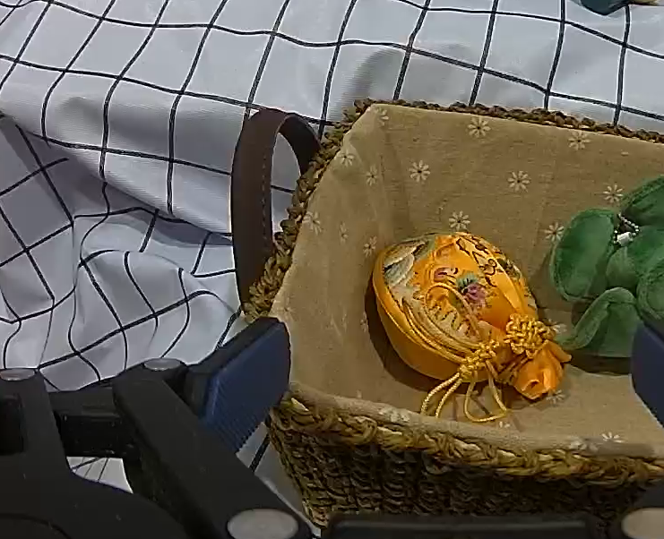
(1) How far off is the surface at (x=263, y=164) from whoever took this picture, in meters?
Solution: ~0.204 m.
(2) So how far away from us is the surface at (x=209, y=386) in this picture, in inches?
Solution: ~4.4 in.
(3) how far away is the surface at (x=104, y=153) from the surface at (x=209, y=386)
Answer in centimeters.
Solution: ~23.3 cm.
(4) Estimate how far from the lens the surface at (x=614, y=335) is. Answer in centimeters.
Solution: ~25.9 cm.
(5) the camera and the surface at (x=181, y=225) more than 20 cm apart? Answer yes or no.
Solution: Yes.
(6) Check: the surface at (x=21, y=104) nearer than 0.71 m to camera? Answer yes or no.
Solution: Yes.
